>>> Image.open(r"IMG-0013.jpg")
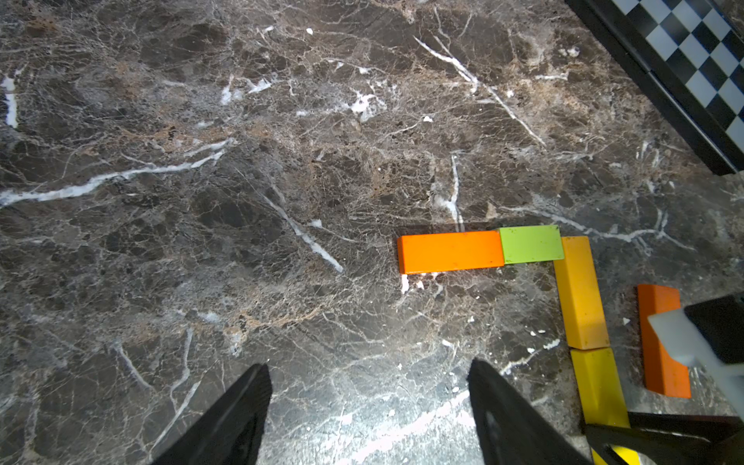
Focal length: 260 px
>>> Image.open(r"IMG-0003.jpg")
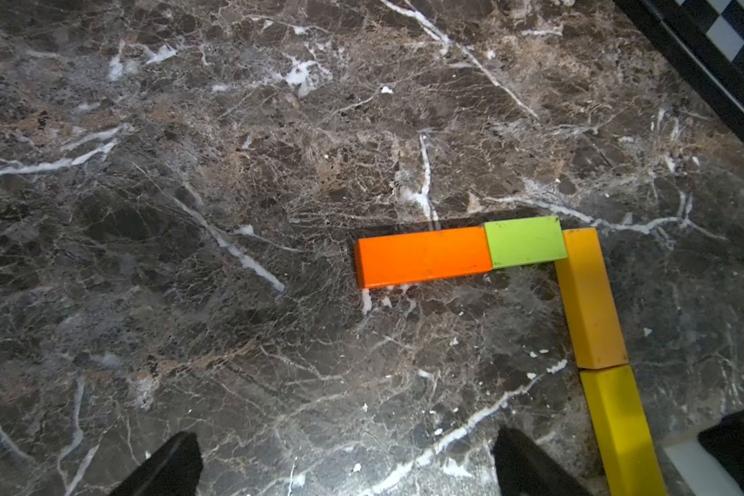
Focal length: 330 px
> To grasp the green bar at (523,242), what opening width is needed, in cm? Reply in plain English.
2.9cm
